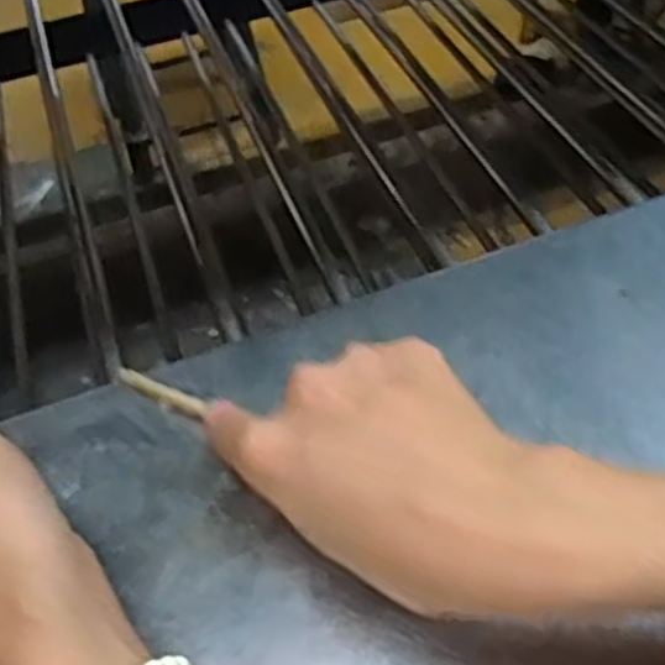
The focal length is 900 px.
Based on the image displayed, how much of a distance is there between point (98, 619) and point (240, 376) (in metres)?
0.15

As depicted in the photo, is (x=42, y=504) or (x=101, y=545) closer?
(x=42, y=504)

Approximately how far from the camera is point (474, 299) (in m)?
0.43

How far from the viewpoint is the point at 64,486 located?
394 mm

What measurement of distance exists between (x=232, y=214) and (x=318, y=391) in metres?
1.25

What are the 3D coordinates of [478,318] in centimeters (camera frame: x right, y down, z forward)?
(7.0, -0.7, 42.3)

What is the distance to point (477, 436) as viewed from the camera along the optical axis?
0.937 ft

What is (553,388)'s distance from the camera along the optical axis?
0.40 m

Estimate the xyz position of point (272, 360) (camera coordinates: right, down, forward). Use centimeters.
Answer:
(-2.6, 1.2, 42.5)

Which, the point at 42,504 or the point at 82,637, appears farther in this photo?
the point at 42,504

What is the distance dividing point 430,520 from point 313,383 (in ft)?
0.20

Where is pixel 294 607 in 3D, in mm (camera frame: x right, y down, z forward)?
(-12, 98, 343)

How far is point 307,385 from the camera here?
12.17 inches

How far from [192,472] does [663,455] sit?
194mm

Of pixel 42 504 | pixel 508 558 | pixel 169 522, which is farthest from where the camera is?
pixel 169 522

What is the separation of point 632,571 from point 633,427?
0.435 feet

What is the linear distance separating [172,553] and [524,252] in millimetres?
220

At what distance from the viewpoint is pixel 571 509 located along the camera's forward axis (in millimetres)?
264

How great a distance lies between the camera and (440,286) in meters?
0.43

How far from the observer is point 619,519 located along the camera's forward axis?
25.8 cm

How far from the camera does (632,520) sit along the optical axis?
0.26 meters

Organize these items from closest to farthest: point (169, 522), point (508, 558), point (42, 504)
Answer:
point (508, 558)
point (42, 504)
point (169, 522)
